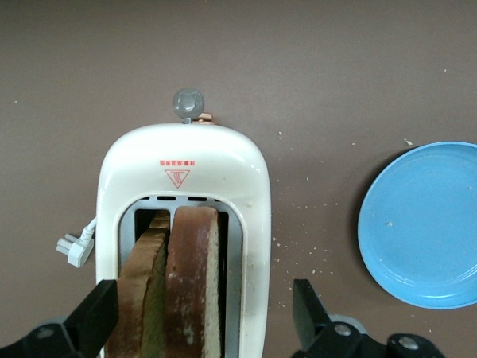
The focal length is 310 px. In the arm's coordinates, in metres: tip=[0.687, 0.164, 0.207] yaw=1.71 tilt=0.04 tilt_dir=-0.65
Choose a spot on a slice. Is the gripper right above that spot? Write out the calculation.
Slice: pixel (191, 324)
Where the gripper would land: (206, 287)
Offset right in the picture ≈ -0.003 m
Offset up in the picture ≈ -0.002 m
Picture right, in the arm's axes = (cos(yaw), sin(yaw)) = (cos(1.71), sin(1.71)) = (-0.139, 0.990)
Picture up, in the arm's axes = (-sin(yaw), cos(yaw)) = (-0.990, -0.139)
Move = offset right · picture right + offset up · picture up = -0.003 · (-0.139, 0.990) + (-0.002) · (-0.990, -0.139) = (0.002, -0.003) m
Target = tip + move = (0.687, 0.164) + (0.002, -0.003) = (0.689, 0.161) m
Distance to move = √(0.002² + (-0.003)²) = 0.004 m
Lined up (within 0.02 m)? 0.004 < 0.02, so yes
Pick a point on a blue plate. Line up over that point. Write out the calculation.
Blue plate: pixel (417, 218)
Where the gripper would land: (206, 287)
Offset right in the picture ≈ 0.235 m
Offset up in the picture ≈ -0.026 m, after correcting for the viewing angle (in raw pixels, the point is above the landing spot)
Picture right, in the arm's axes = (cos(yaw), sin(yaw)) = (cos(1.71), sin(1.71)) = (-0.139, 0.990)
Picture up, in the arm's axes = (-sin(yaw), cos(yaw)) = (-0.990, -0.139)
Move = offset right · picture right + offset up · picture up = 0.235 · (-0.139, 0.990) + (-0.026) · (-0.990, -0.139) = (-0.007, 0.236) m
Target = tip + move = (0.687, 0.164) + (-0.007, 0.236) = (0.680, 0.400) m
Distance to move = √((-0.007)² + 0.236²) = 0.236 m
Already lined up (within 0.02 m)? 0.236 ≥ 0.02, so no
